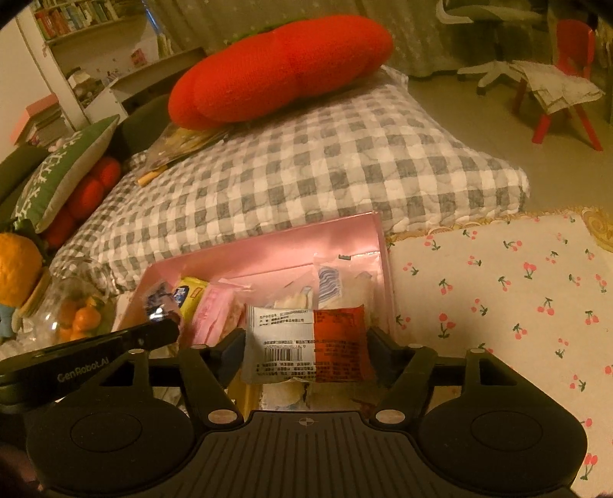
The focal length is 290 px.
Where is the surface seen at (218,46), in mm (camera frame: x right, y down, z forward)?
(-583, -1429, 1411)

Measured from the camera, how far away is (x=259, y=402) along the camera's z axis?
0.554 feet

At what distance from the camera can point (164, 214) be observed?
1.036ft

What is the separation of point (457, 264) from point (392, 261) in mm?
55

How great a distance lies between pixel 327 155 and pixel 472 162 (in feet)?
0.454

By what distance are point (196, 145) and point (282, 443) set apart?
469 mm

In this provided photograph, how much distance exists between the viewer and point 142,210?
340 millimetres

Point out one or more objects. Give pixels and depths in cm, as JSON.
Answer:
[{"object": "cherry-print cloth", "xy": [498, 291], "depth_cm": 17.8}, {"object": "white-and-red packet", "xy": [307, 341], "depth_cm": 13.7}]

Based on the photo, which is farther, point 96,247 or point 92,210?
point 92,210

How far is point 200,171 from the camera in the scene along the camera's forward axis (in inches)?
13.46

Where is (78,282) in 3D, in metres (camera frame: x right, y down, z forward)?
(-0.321, 0.026, 0.306)

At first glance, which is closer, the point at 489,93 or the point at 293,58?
the point at 293,58

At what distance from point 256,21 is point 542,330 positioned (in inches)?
77.61

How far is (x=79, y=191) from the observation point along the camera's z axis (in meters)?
0.516

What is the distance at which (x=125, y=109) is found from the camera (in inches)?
38.74

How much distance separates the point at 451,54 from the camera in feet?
4.105

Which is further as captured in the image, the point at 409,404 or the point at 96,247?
the point at 96,247

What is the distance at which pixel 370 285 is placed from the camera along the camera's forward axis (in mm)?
209
